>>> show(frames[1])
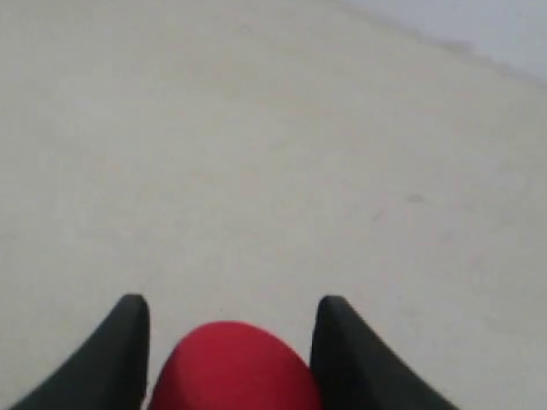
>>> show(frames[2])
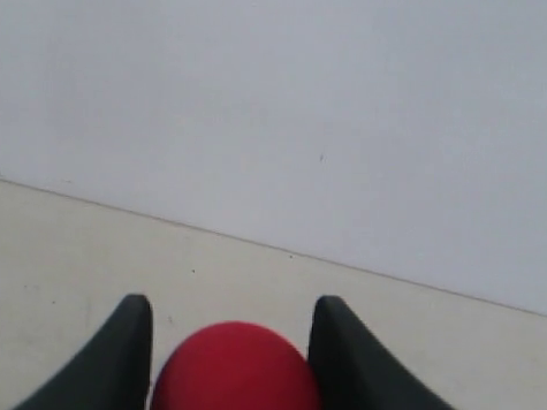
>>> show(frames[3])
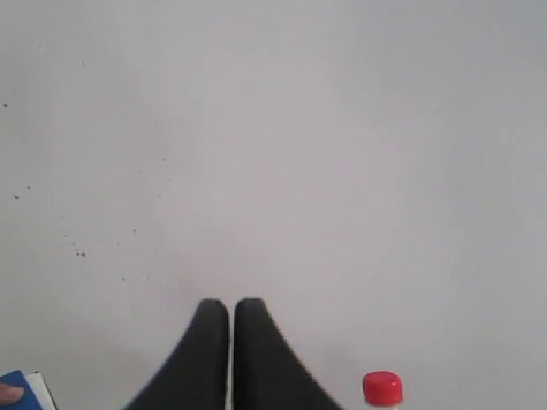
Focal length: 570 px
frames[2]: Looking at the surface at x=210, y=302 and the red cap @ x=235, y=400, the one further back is the surface at x=210, y=302.
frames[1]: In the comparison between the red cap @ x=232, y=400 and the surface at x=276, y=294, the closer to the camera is the red cap @ x=232, y=400.
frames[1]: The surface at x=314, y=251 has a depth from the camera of 34.0 cm.
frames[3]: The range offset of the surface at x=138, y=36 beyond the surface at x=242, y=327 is 58.9 cm.
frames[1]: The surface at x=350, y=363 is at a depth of 9.2 cm.
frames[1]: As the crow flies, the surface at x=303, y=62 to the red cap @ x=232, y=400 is 32.4 cm.
